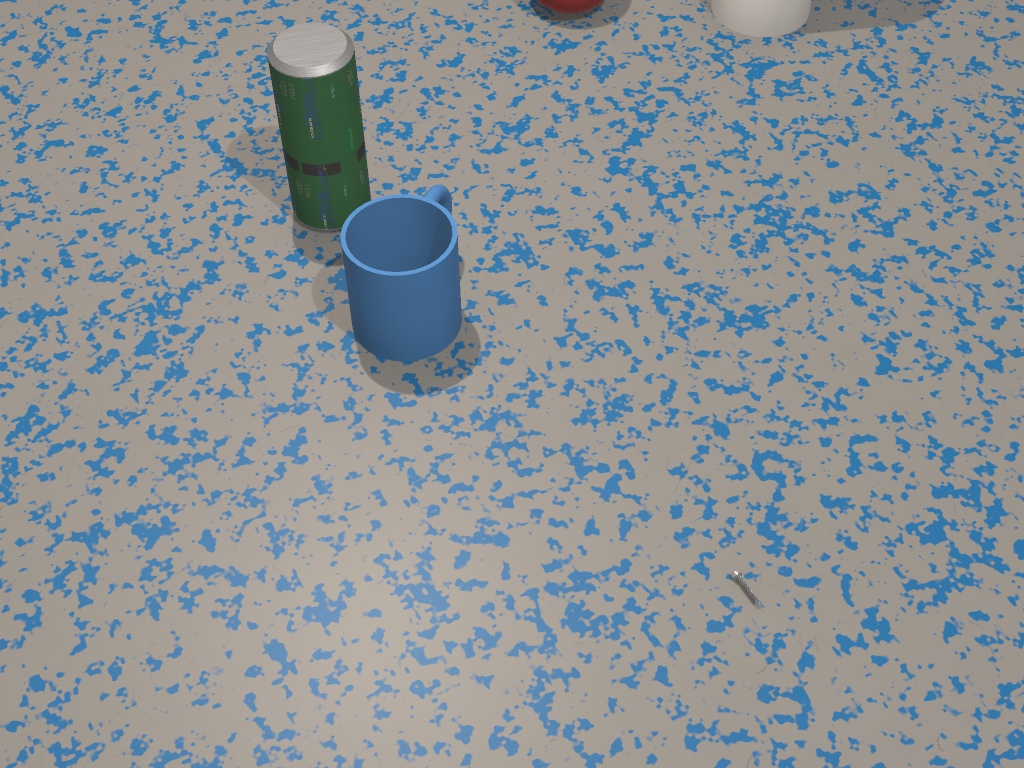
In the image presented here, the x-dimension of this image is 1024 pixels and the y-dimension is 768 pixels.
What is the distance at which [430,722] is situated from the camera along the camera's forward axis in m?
0.731

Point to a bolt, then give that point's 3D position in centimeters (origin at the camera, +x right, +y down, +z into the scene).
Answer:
(738,577), at (12.3, 10.5, 78.0)

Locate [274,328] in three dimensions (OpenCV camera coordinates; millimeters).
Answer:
(-149, -35, 907)

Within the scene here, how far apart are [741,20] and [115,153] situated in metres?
0.474

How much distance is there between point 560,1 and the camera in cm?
108.6

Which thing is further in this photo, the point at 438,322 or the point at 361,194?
the point at 361,194

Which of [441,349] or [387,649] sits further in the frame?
[441,349]

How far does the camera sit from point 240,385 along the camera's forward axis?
87.7 cm

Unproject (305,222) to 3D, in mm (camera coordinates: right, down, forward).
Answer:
(-138, -108, 960)

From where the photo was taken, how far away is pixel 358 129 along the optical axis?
91.5 centimetres

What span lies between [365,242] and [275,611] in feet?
0.791

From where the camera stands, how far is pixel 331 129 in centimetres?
89.5

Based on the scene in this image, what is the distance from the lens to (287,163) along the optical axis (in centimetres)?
93.1

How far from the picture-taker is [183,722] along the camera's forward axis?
73.2cm

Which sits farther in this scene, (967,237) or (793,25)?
(793,25)

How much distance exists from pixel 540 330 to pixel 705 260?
0.409ft

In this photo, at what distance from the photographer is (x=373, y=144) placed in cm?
102.1

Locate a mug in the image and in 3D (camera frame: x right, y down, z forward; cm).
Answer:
[405, 299], at (-6.3, -5.0, 84.6)

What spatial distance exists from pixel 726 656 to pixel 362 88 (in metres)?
0.523
